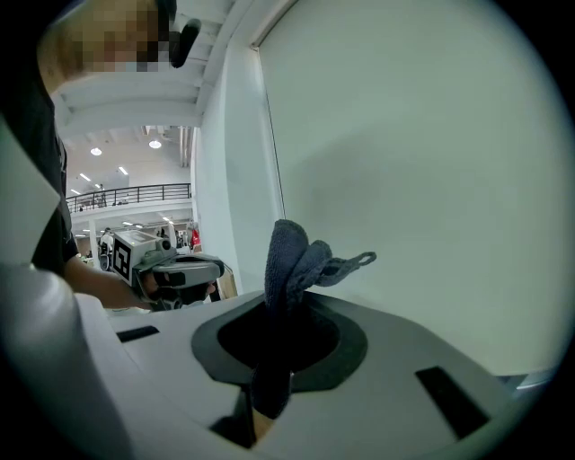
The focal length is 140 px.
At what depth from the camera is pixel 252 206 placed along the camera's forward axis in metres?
0.531

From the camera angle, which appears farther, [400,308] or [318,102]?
[318,102]

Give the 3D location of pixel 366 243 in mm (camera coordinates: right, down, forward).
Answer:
(212, 44, 317)

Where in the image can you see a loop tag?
(359, 261)

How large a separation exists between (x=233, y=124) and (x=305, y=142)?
0.351 m

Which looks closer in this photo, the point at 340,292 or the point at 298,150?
the point at 340,292

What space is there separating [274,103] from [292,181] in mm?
453

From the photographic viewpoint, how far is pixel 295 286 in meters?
0.086

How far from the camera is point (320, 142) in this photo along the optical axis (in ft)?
1.276

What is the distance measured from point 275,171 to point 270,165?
0.037 metres

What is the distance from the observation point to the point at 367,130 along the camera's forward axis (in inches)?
10.65

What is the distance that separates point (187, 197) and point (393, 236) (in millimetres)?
7925

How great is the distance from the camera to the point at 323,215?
41.8cm

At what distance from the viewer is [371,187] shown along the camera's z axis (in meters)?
0.292

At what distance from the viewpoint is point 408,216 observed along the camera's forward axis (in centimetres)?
23.2

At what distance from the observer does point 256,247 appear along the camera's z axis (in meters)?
0.523

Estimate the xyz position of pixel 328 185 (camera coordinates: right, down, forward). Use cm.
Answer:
(13.5, -12.3, 39.2)
